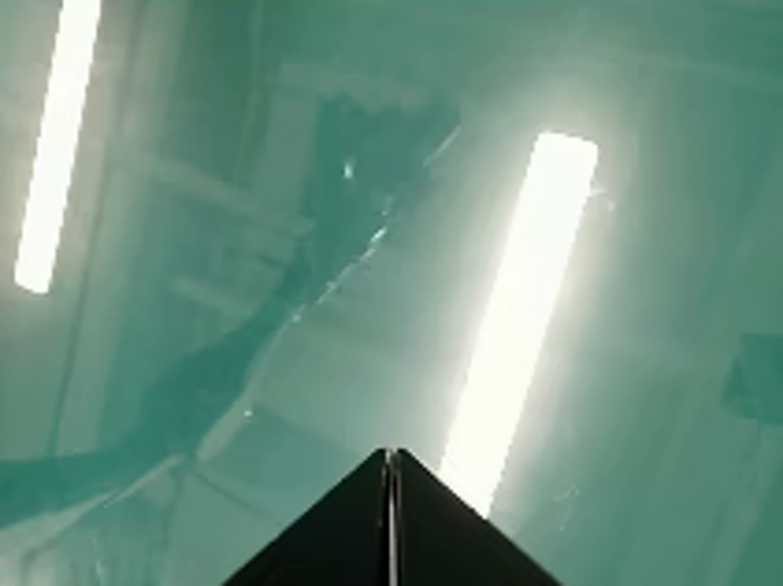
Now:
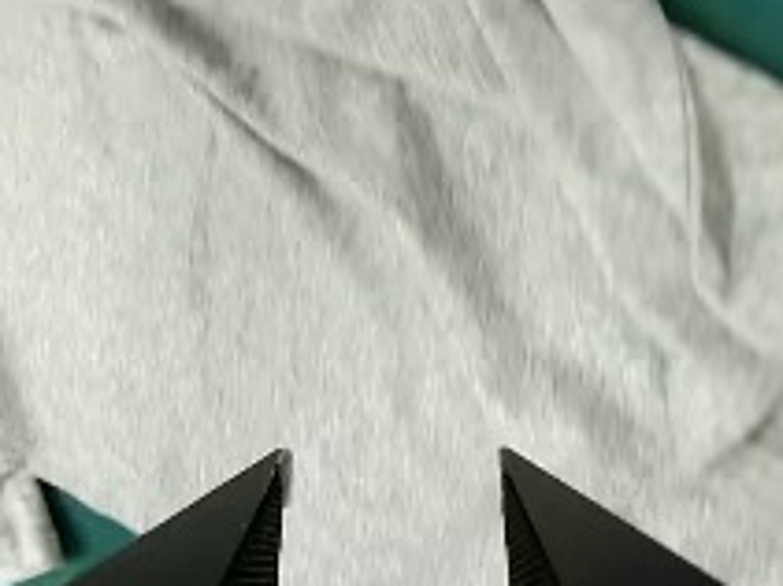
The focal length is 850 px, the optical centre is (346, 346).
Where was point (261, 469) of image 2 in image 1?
on the gripper
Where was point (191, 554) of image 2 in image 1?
on the gripper
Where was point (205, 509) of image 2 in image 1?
on the gripper
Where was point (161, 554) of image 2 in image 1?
on the gripper
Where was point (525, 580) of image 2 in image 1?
on the gripper
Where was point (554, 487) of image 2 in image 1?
on the gripper
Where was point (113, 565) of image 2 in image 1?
on the gripper
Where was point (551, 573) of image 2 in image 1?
on the gripper
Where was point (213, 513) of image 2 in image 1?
on the gripper
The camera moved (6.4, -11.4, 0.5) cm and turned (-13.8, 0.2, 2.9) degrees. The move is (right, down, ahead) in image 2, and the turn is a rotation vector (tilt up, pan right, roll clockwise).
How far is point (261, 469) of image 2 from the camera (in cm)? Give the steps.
Same point in image 1: it moves with the camera, so can't triangulate
Depth ≈ 15.7 cm
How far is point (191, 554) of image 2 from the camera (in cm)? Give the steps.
Same point in image 1: it moves with the camera, so can't triangulate
Depth ≈ 12.1 cm
